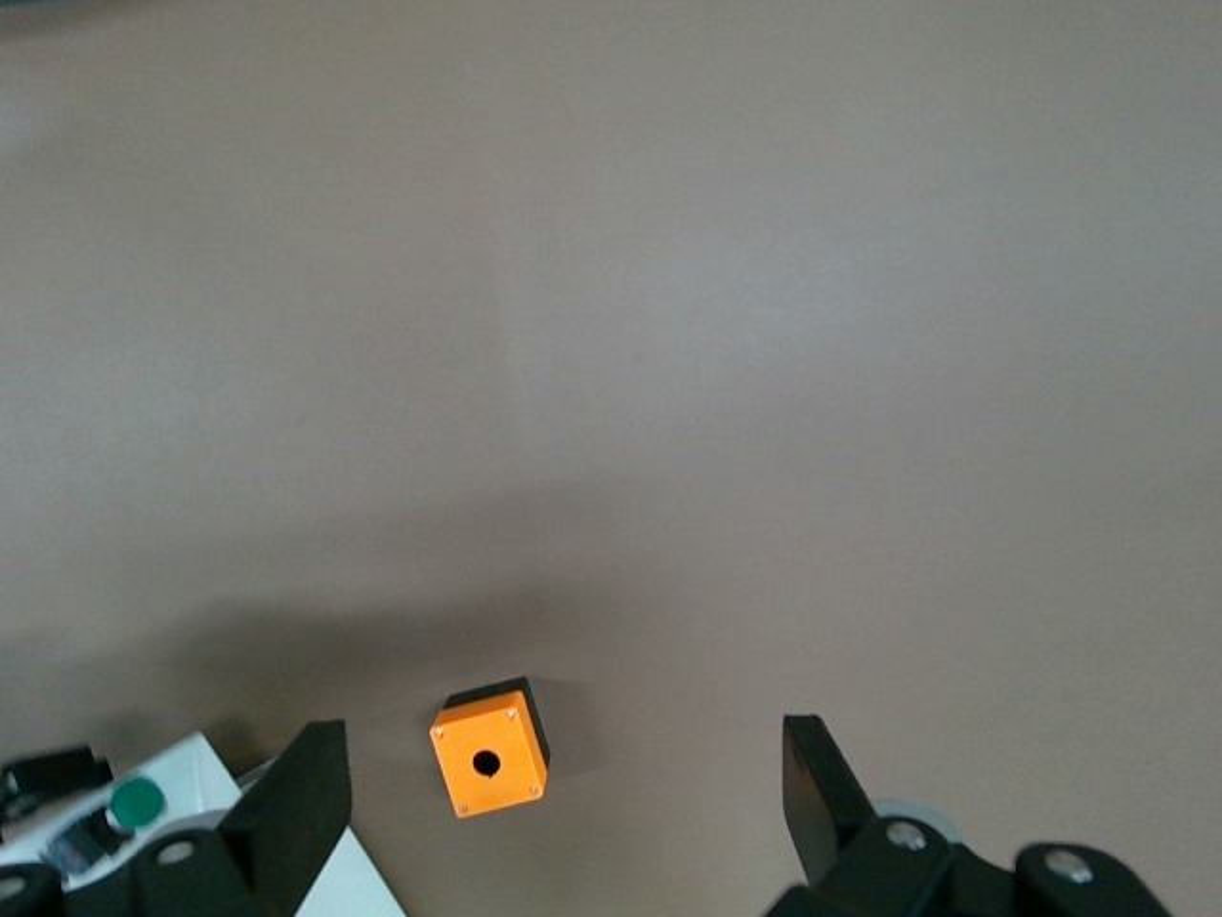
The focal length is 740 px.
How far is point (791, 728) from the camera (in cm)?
14.0
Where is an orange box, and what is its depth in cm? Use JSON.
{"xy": [493, 755], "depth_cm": 58.7}
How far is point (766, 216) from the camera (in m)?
0.583
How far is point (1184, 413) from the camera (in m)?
0.591
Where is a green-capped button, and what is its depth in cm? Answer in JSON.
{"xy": [138, 801], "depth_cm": 50.1}
